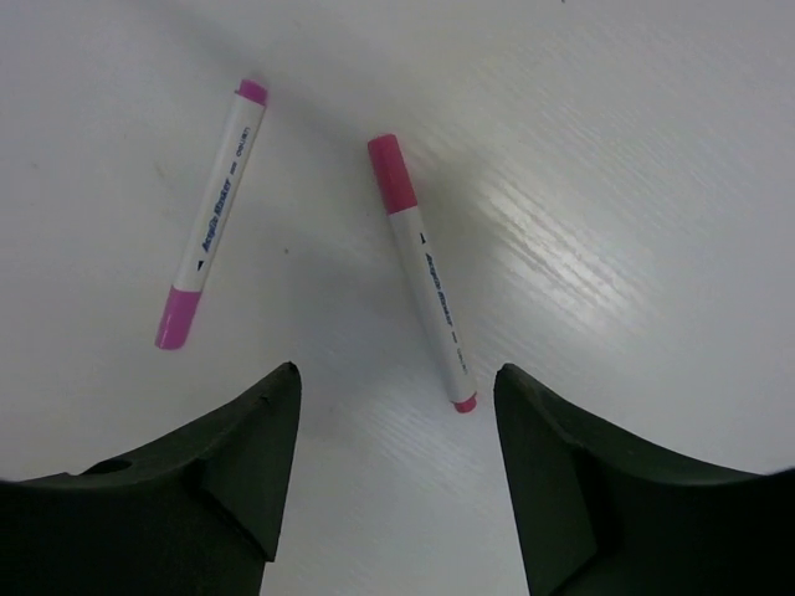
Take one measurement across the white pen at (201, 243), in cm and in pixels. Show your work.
Real span ≈ 12.1 cm
Endpoints: (167, 349), (255, 84)
Span in pixels = √((255 - 167)² + (349 - 84)²) = 279 px
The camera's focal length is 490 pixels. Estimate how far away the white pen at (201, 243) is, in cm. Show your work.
Depth = focal length · real span / span in pixels = 490 · 12.1 / 279 = 21.3 cm
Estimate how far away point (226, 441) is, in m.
0.087
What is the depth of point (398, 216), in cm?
19.9
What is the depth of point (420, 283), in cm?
20.7
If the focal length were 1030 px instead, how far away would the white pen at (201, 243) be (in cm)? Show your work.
Depth = focal length · real span / span in pixels = 1030 · 12.1 / 279 = 44.7 cm
